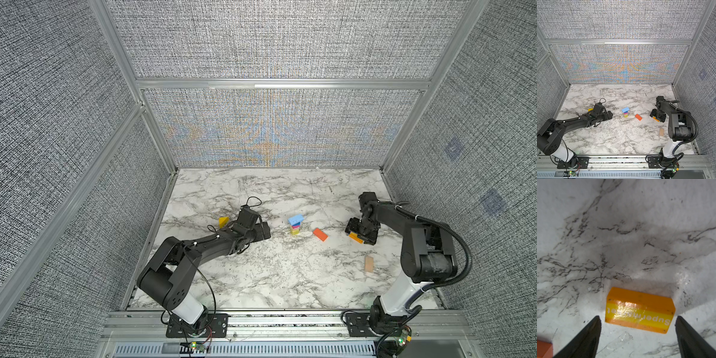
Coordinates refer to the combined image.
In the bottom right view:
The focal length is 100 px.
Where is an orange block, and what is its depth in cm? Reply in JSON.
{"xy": [640, 310], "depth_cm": 8.3}
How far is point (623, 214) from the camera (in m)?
0.073
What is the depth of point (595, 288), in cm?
9.5
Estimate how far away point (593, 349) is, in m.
0.080
